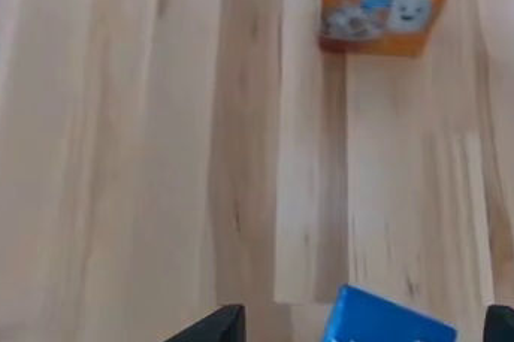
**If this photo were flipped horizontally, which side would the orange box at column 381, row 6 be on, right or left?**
Left.

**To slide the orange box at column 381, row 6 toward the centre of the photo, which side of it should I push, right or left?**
Right.

